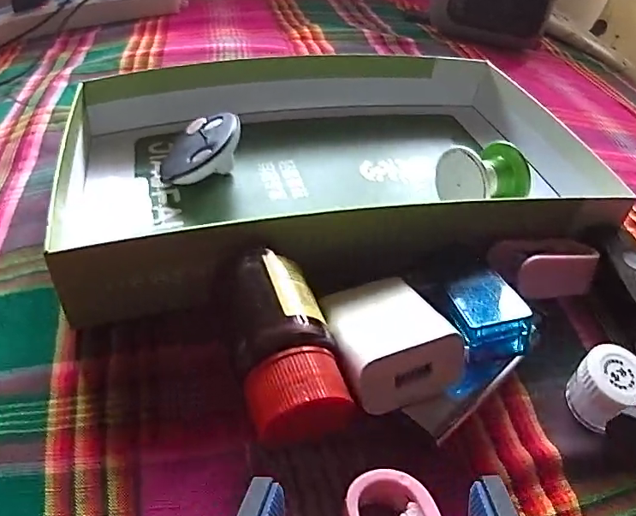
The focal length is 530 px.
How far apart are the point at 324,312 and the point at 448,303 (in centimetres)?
4.0

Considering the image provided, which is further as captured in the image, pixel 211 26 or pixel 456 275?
pixel 211 26

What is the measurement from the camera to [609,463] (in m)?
0.14

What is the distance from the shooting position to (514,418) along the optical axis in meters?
0.16

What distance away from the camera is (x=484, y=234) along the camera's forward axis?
19.6 centimetres

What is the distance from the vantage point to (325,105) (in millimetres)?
298

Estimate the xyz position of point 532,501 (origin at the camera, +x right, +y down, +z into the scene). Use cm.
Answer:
(6.4, 7.1, 13.5)

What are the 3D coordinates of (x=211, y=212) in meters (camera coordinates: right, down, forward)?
(-0.045, -0.020, 0.220)

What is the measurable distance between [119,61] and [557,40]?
0.48 metres

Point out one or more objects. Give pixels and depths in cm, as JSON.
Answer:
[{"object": "green spool", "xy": [482, 172], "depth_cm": 21.3}, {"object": "pink holder", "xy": [550, 266], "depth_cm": 18.5}, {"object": "box", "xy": [323, 253], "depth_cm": 18.0}, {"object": "brown bottle", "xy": [285, 339], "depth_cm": 13.9}, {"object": "white charger", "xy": [401, 343], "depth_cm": 13.9}, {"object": "blue case", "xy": [486, 317], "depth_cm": 15.3}]

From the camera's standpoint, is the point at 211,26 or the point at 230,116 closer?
the point at 230,116

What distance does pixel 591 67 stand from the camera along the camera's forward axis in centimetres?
48.9

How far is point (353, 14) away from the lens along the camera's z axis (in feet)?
1.61

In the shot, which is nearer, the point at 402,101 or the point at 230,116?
the point at 230,116

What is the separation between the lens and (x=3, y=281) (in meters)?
0.19

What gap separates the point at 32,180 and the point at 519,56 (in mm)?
426

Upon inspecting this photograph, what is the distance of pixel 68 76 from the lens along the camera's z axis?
0.33 m

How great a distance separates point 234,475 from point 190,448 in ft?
0.05
